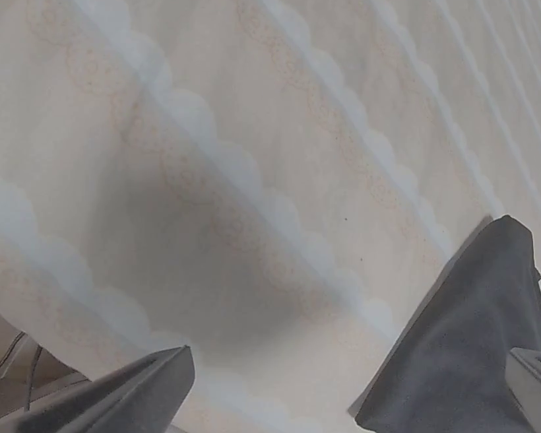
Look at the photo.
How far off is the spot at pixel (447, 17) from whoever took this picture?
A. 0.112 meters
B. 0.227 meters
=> B
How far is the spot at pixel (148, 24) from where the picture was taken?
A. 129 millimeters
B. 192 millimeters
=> A
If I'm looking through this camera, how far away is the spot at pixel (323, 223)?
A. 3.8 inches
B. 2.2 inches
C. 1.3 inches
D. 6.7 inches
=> D
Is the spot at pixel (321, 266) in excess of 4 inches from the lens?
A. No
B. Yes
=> B
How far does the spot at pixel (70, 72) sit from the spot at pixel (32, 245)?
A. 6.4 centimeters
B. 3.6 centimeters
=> A
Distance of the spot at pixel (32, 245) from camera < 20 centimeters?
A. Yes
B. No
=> A
